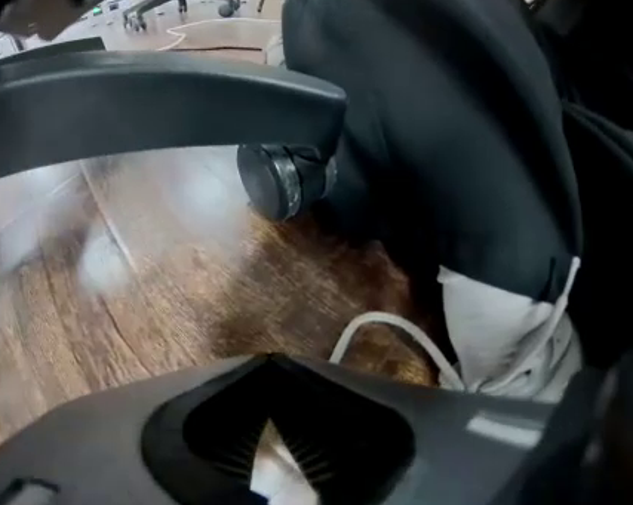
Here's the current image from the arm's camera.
Query: I'd like the distance from the camera to the spot at (x=344, y=253). Use cm.
Result: 16.7cm
Query: Figure out whether the spot at (x=458, y=301) or the spot at (x=301, y=234) is nearer the camera.
Result: the spot at (x=458, y=301)
Query: Taking the spot at (x=359, y=316) as the reference, how far behind it is the spot at (x=239, y=197) in depth, in cm?
Result: 3.3cm
Query: How far away does the small black caster near (x=277, y=181) sit from the point where this was shot, in cm?
Result: 10.3cm
Query: Estimate, in the real 3D scene, the distance from the spot at (x=122, y=313) to the small black caster near (x=277, y=181). Use cm.
Result: 12.7cm
Query: The spot at (x=344, y=253) to the spot at (x=239, y=197), how far, in cm?
Result: 9.3cm
Query: i need the depth for the spot at (x=122, y=313)
Use cm.
Result: 10.5cm
Query: Estimate depth: the spot at (x=358, y=301). Use cm.
Result: 15.3cm
